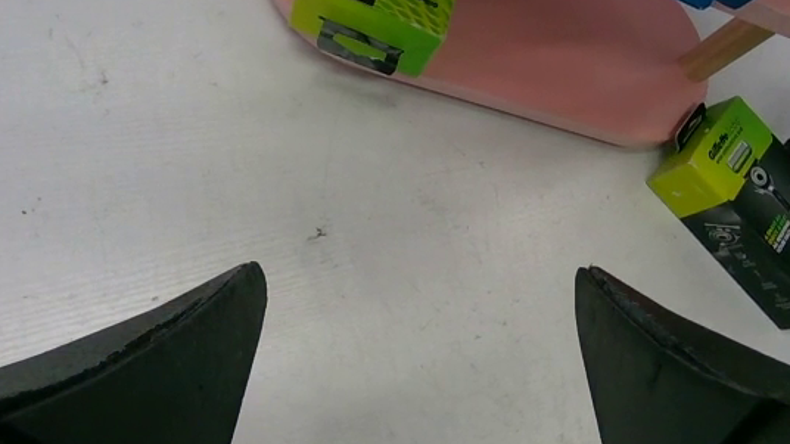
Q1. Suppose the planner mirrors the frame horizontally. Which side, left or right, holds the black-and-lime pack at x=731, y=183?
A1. left

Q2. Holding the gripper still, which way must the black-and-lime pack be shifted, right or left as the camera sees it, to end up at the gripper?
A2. left

